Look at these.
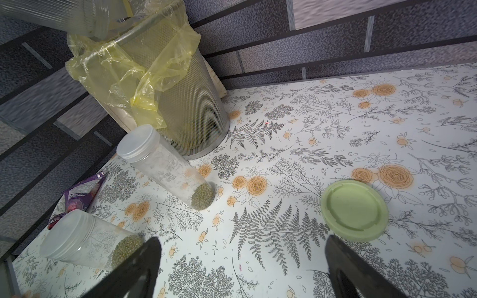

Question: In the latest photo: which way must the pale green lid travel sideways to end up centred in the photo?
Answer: left

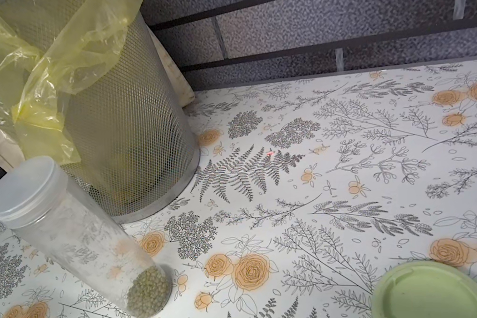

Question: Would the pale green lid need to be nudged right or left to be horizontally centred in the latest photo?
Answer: left

